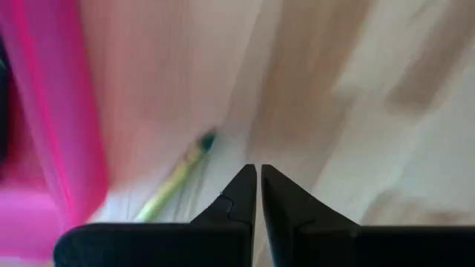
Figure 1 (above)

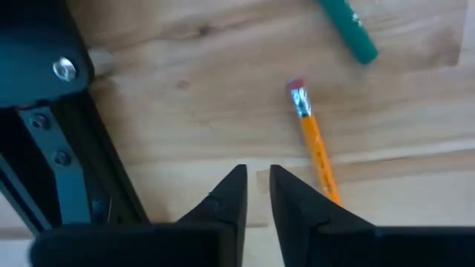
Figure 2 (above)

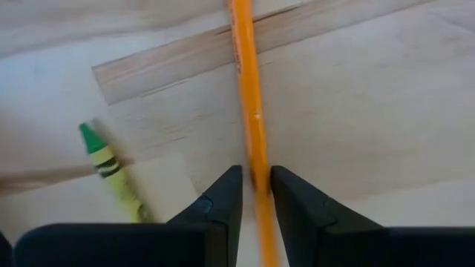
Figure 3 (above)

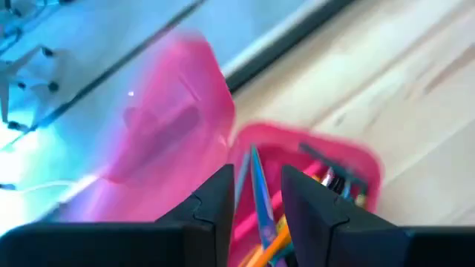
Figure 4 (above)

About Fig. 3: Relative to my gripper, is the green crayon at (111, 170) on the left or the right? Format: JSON {"value": "left"}
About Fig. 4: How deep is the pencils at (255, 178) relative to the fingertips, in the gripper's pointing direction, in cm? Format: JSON {"value_cm": 12.5}
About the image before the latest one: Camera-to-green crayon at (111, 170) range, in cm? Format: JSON {"value_cm": 9.2}
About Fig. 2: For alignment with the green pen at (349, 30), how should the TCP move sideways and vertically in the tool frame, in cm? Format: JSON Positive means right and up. {"right_cm": 3.5, "up_cm": 6.3}
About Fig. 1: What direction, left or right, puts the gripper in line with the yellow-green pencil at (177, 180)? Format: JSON {"value": "left"}
